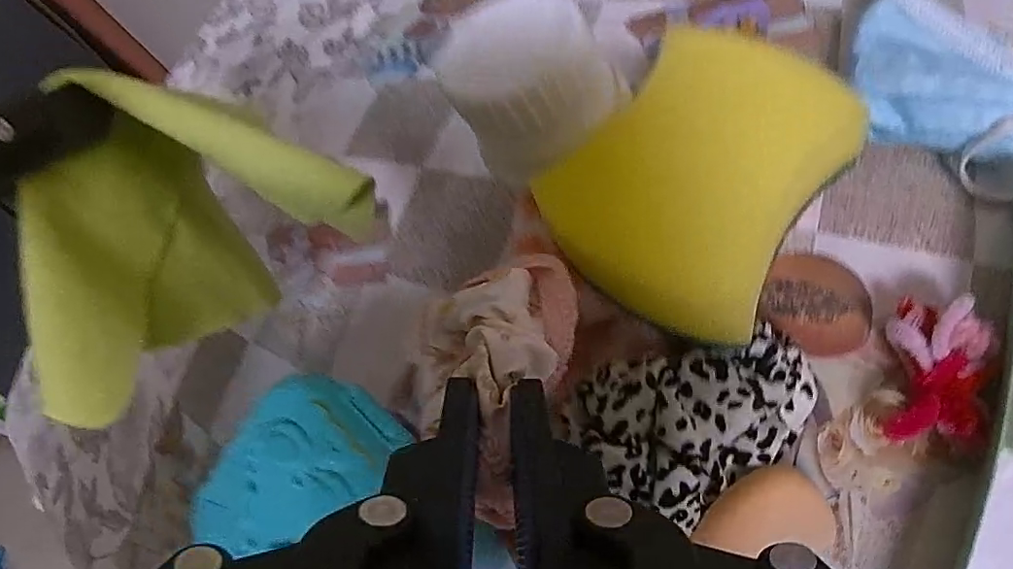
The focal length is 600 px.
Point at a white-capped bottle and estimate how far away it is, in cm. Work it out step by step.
Pixel: (523, 68)
Opposite edges: (466, 122), (591, 28)
Span in pixels = sqrt((591 - 466)^2 + (122 - 28)^2) = 156 px
Real span: about 4.7 cm
Distance = focal length * real span / span in pixels = 600 * 4.7 / 156 = 18.1 cm
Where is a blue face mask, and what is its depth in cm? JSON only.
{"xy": [931, 79], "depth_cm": 17.9}
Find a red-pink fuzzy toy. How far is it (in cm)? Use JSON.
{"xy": [942, 367], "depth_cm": 14.4}
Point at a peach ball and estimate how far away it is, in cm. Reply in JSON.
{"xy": [766, 514], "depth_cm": 14.1}
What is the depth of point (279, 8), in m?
0.511
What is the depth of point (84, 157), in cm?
13.0
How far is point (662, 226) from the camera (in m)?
0.154
